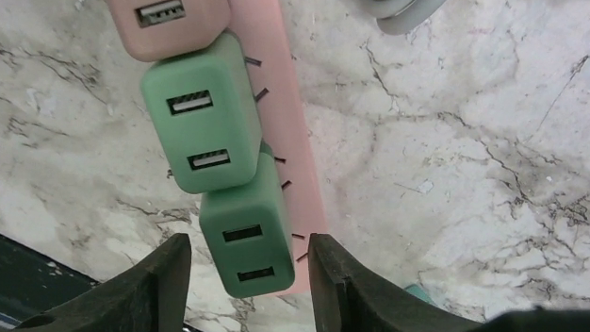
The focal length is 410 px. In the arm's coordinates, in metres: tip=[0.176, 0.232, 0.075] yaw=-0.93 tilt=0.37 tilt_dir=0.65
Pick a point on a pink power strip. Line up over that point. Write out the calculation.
Pink power strip: at (256, 17)
Going straight down, the gripper lands at: (251, 240)
Error right in the image ~ 0.003 m
Error up in the image ~ 0.073 m
Image right, in the arm's axes = (cos(yaw), sin(yaw)) = (cos(-0.93), sin(-0.93)) = (0.598, -0.802)
Image up, in the arm's axes = (-sin(yaw), cos(yaw)) = (0.802, 0.598)
Move = error right * image right + error up * image up = 0.003 * (0.598, -0.802) + 0.073 * (0.802, 0.598) = (0.060, 0.041) m
Goal = tip + move = (0.176, 0.232) + (0.060, 0.041) = (0.236, 0.273) m
Distance to move = sqrt(0.060**2 + 0.041**2) = 0.073 m
Lined up to begin with (within 0.02 m)? 0.073 >= 0.02, so no
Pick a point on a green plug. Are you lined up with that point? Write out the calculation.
Green plug: at (195, 84)
Going straight down, the gripper lands at: (251, 240)
Error right in the image ~ -0.012 m
Error up in the image ~ 0.060 m
Image right, in the arm's axes = (cos(yaw), sin(yaw)) = (cos(-0.93), sin(-0.93)) = (0.598, -0.802)
Image up, in the arm's axes = (-sin(yaw), cos(yaw)) = (0.802, 0.598)
Move = error right * image right + error up * image up = -0.012 * (0.598, -0.802) + 0.060 * (0.802, 0.598) = (0.041, 0.046) m
Goal = tip + move = (0.176, 0.232) + (0.041, 0.046) = (0.217, 0.278) m
Distance to move = sqrt(0.041**2 + 0.046**2) = 0.062 m
Lined up (within 0.02 m)? 0.062 >= 0.02, so no
